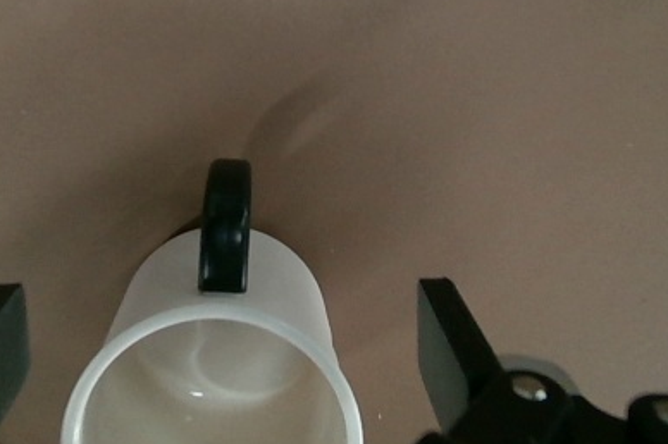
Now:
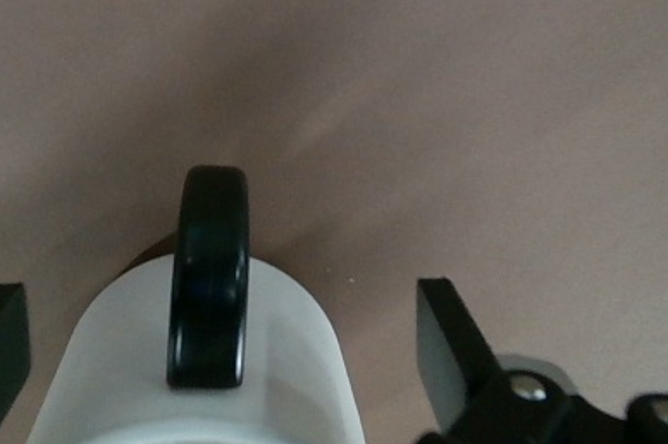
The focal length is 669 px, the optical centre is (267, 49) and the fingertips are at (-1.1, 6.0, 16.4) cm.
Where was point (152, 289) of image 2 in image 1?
[187, 248]
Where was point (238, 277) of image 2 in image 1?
[243, 226]
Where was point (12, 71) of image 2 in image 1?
[87, 98]
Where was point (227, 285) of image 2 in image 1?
[235, 231]
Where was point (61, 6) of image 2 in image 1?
[122, 51]
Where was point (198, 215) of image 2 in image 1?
[218, 188]
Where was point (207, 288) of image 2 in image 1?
[223, 233]
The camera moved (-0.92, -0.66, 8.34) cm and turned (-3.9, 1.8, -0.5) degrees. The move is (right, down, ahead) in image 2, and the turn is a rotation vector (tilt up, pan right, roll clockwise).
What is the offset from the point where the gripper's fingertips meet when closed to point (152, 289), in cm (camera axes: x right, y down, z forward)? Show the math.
Match in image 1: (187, 248)
Lens distortion: small
Corrected for the turn = (187, 248) rotated by (3.9, -1.8, 0.5) degrees = (166, 199)
Shift in y = 199 - 289 = -90 px
Pixels from centre = 199 - 49 = 150 px
Depth = (focal length * move down - pixels from centre * move ahead) / shift = (669 * (-0.66) - 150 * 8.34) / (-90) = (-441.54 - 1251) / (-90) = -1692.54 / (-90) = 18.8 cm
Right of the camera = (x - centre x) * depth / focal length = (152 - 267) * 18.8 / 669 = -3.2 cm
Down from the camera = (y - centre y) * depth / focal length = (289 - 49) * 18.8 / 669 = 6.7 cm
From the fingertips = (right, down, depth) - fingertips = (-3.2, 6.7, 18.8) - (-1.1, 6.0, 16.4) = (-2.1, 0.7, 2.4) cm
Between the fingers? no
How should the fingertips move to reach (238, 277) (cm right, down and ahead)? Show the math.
Match in image 1: (243, 226)
Lens distortion: small
Corrected for the turn = (243, 226) rotated by (3.9, -1.8, 0.5) degrees = (221, 178)
Shift in y = 178 - 277 = -99 px
Pixels from centre = 178 - 49 = 129 px
Depth = (focal length * move down - pixels from centre * move ahead) / shift = (669 * (-0.66) - 129 * 8.34) / (-99) = (-441.54 - 1075.86) / (-99) = -1517.4 / (-99) = 15.3 cm
Right of the camera = (x - centre x) * depth / focal length = (238 - 267) * 15.3 / 669 = -0.7 cm
Down from the camera = (y - centre y) * depth / focal length = (277 - 49) * 15.3 / 669 = 5.2 cm
From the fingertips = (right, down, depth) - fingertips = (-0.7, 5.2, 15.3) - (-1.1, 6.0, 16.4) = (0.4, -0.8, -1.1) cm
Between the fingers? yes
